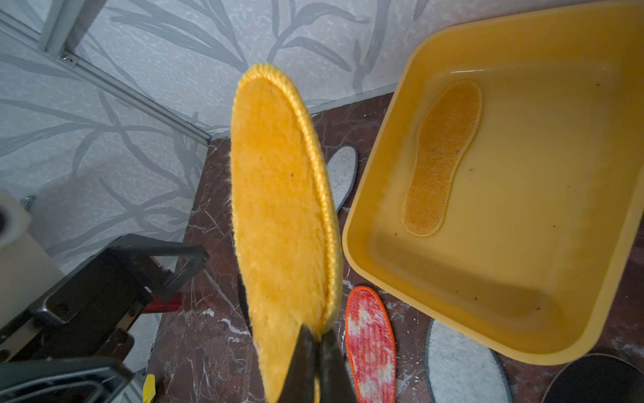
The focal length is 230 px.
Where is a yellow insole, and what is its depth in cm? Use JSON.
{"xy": [448, 126], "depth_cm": 34.8}
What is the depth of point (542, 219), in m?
0.267
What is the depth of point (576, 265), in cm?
23.5
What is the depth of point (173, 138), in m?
0.756
